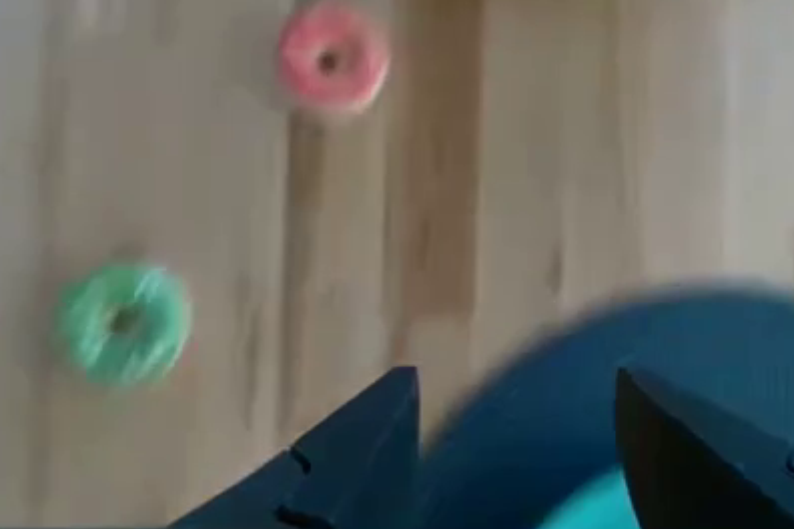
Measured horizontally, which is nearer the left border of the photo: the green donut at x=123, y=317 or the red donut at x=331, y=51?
the green donut
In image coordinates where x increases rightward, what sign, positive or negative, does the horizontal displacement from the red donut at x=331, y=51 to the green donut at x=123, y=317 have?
negative
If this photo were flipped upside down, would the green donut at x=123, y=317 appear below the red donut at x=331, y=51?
no
